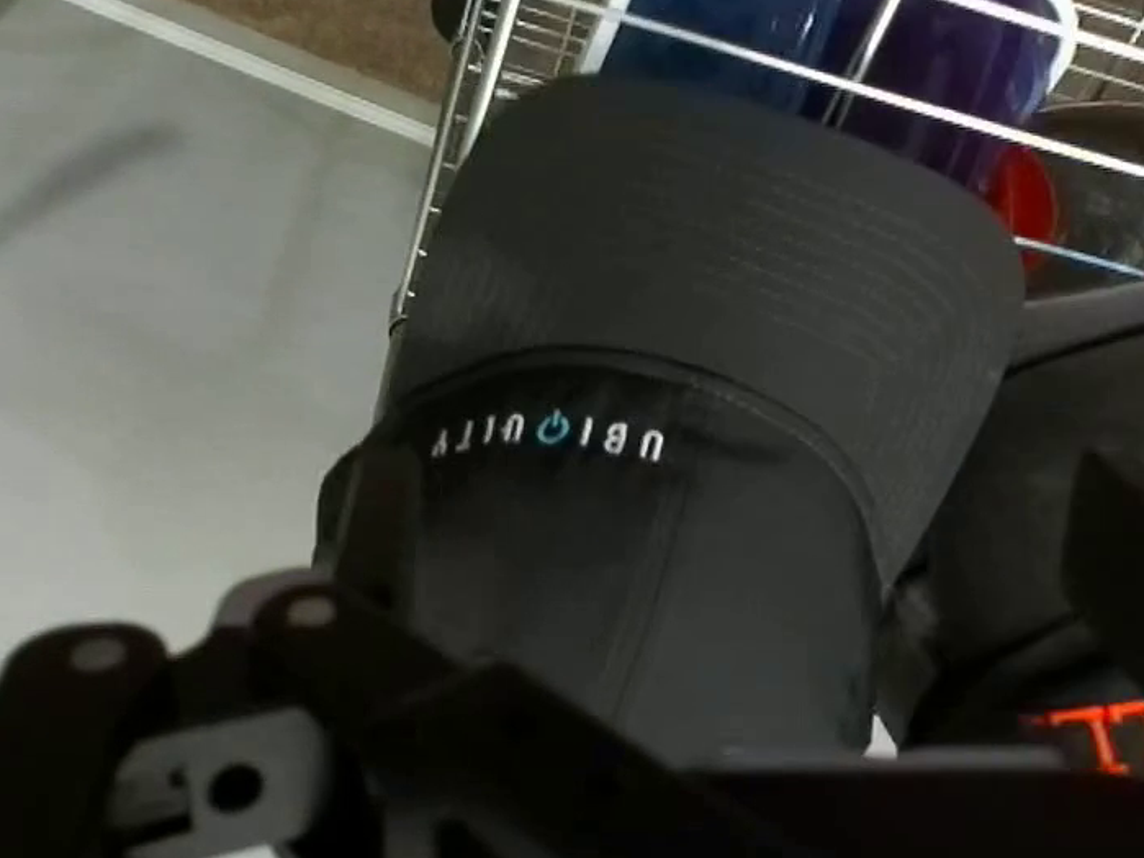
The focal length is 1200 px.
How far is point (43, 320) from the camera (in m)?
0.868
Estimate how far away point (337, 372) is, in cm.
96.6
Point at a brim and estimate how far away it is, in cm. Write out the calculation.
Position in the image: (676, 230)
Endpoints: (443, 205), (990, 402)
Size in the image = √((990 - 443)² + (402 - 205)²) = 581 px
Physical size ≈ 16.4 cm
Distance from the camera = focal length × physical size / size in the image = 1200 × 16.4 / 581 = 33.9 cm
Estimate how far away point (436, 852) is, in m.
0.097
